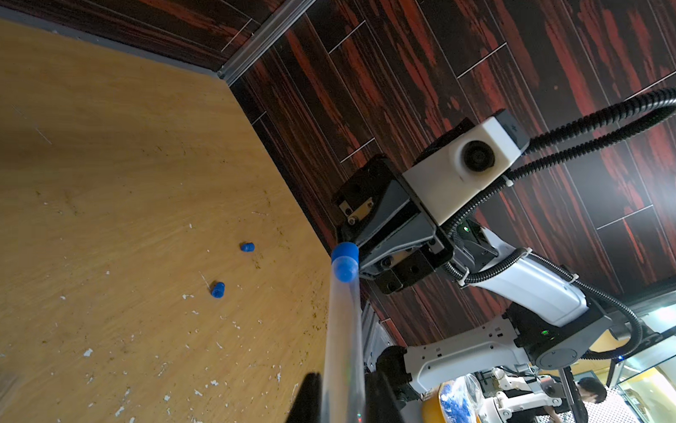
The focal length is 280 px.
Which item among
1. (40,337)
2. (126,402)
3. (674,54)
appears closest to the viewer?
(40,337)

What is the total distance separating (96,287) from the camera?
306 millimetres

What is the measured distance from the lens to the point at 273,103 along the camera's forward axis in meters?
0.788

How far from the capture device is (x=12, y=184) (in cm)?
29.0

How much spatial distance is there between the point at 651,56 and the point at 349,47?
1.989 feet

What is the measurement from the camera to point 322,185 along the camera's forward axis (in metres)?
0.806

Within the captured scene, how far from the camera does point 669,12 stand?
546 mm

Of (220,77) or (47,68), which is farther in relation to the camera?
(220,77)

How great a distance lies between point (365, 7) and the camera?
0.676m

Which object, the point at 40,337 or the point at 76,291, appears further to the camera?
the point at 76,291

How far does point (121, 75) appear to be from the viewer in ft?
1.570

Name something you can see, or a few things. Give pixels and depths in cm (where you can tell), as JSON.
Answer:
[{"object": "loose stopper", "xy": [247, 246], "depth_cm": 53.0}, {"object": "gripped stopper", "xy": [343, 258]}]

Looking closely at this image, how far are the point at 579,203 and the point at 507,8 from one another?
16.94 inches

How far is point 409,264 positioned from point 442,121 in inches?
21.98

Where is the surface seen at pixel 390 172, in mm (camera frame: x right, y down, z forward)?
(40, -28, 219)

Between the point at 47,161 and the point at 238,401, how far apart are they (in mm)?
357

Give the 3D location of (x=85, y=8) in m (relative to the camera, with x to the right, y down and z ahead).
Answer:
(-0.371, -0.278, 0.433)

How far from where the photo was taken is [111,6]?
453mm
